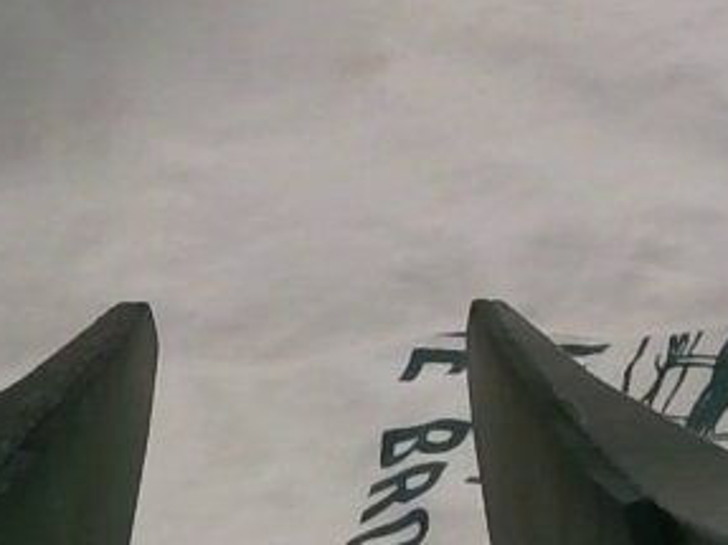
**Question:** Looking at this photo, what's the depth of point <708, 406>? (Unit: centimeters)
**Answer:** Close to 32.8 centimeters.

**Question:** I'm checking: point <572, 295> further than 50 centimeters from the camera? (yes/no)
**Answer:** no

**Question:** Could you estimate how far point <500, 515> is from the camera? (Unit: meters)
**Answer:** Somewhere near 0.131 meters.

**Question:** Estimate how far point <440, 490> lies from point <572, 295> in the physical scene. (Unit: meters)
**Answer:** About 0.074 meters apart.

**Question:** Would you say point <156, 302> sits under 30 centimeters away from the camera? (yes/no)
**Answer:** yes

